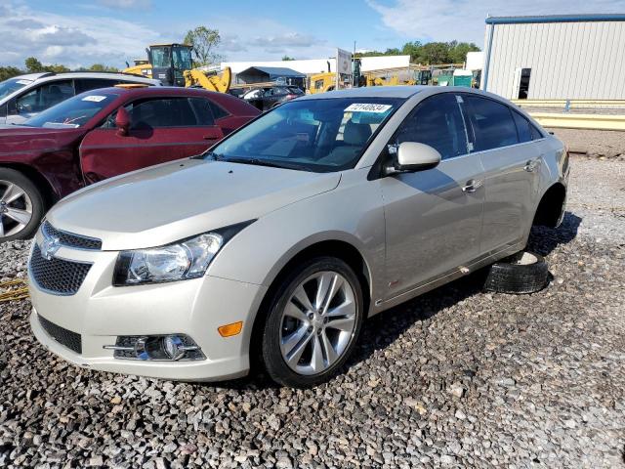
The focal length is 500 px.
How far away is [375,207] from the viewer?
2.90 metres

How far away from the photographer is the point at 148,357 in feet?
7.87

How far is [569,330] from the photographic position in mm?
3559

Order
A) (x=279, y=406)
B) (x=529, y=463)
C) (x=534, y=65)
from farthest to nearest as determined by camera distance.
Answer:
(x=534, y=65), (x=279, y=406), (x=529, y=463)

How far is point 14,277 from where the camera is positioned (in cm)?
442

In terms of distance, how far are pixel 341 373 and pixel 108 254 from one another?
151 cm

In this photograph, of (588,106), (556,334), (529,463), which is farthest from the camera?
(588,106)

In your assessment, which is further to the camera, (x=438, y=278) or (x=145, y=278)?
(x=438, y=278)

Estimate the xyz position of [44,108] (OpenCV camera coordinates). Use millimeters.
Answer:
(-4403, -2061, 8164)

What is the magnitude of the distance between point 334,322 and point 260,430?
2.30 feet

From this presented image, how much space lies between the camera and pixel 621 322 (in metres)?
3.67

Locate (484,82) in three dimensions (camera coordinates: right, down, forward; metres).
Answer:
(7.41, -6.52, 21.36)

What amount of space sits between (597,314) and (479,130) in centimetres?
168

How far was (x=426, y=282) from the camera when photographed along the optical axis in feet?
11.2

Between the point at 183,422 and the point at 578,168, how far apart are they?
34.5ft

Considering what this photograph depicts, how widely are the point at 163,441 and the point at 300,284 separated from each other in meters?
1.01

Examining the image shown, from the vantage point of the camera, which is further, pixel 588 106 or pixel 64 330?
pixel 588 106

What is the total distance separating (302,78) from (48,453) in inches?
2254

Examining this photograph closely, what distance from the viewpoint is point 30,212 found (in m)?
5.27

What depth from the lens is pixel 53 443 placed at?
239 centimetres

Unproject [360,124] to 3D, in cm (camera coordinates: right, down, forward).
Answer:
(32, -74, 333)

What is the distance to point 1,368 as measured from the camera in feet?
9.86
